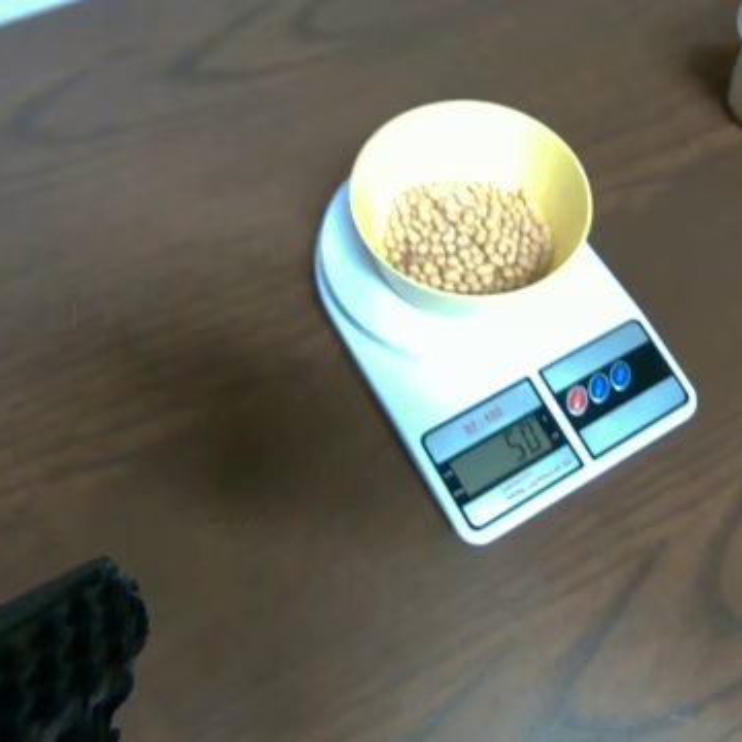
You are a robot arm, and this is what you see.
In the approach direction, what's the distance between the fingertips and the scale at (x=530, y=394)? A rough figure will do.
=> ~24 centimeters
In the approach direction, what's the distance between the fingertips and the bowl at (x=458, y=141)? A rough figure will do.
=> ~31 centimeters
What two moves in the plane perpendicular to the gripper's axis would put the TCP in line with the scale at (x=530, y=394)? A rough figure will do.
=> 4 centimeters right, 9 centimeters down
